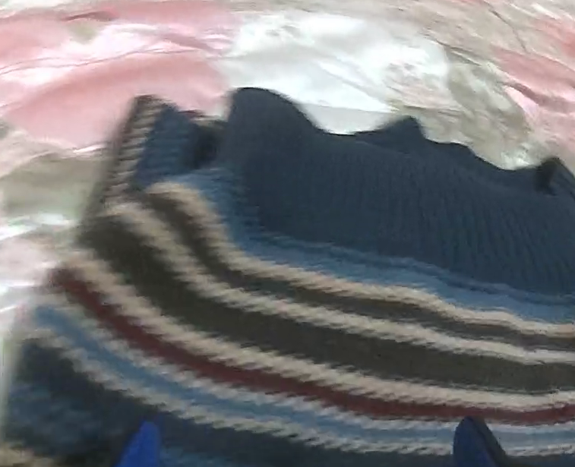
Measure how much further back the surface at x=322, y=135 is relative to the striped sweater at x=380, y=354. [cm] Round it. approximately 7 cm
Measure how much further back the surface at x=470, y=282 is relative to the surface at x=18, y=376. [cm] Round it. approximately 9 cm
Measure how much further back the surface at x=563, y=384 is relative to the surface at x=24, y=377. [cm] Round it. approximately 6 cm
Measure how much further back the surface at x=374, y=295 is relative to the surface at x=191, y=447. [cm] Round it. approximately 6 cm
